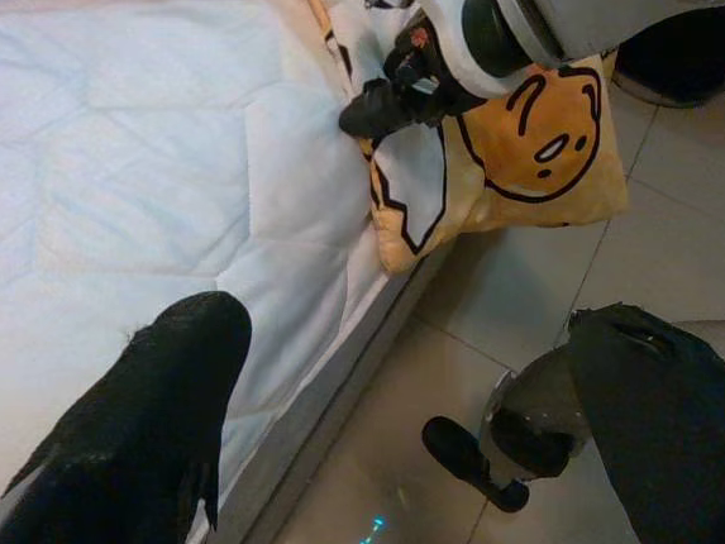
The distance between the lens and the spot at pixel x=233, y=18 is 35.1 cm.
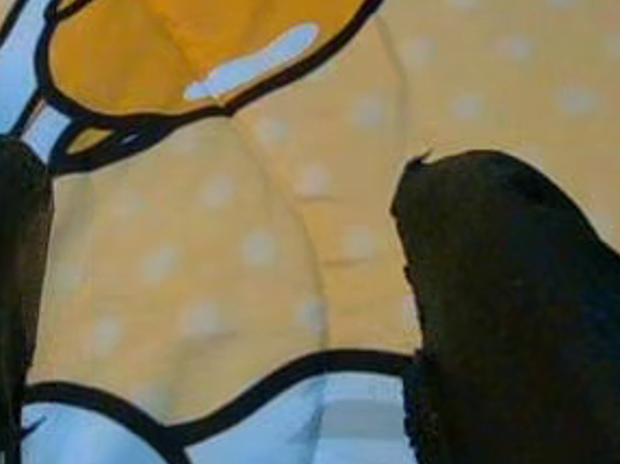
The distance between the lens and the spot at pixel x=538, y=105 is 27.6 cm.
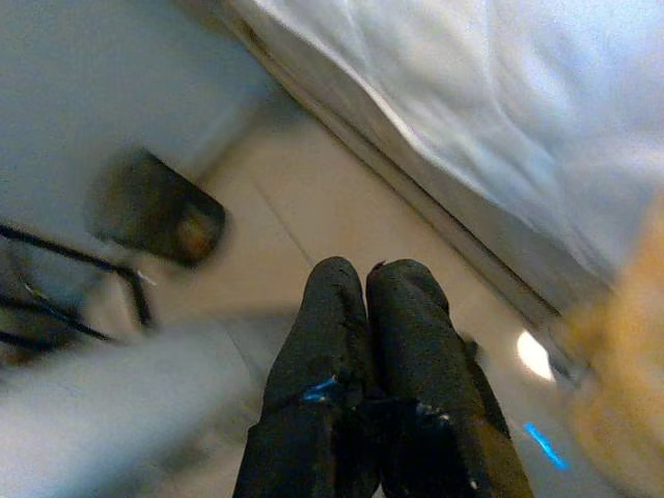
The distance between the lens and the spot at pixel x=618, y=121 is 16.1 cm.
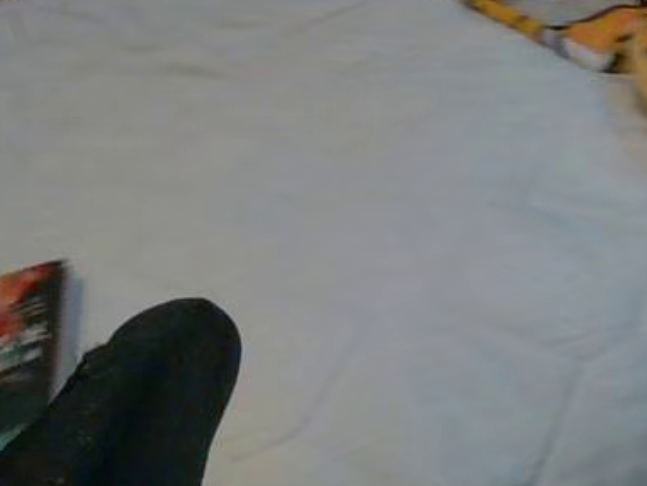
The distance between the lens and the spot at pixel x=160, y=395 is 7.6 cm.
